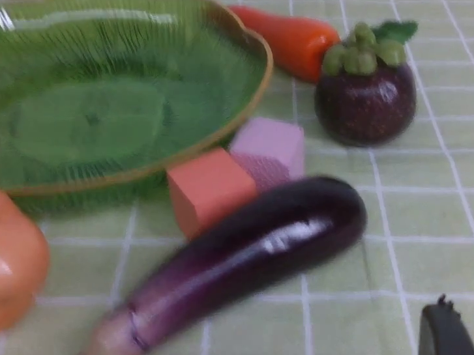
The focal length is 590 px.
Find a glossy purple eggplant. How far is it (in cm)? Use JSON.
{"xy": [302, 224], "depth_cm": 28.2}
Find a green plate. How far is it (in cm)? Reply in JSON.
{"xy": [67, 90], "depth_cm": 43.9}
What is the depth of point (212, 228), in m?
0.28
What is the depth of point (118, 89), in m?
0.44
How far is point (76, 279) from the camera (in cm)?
30.4
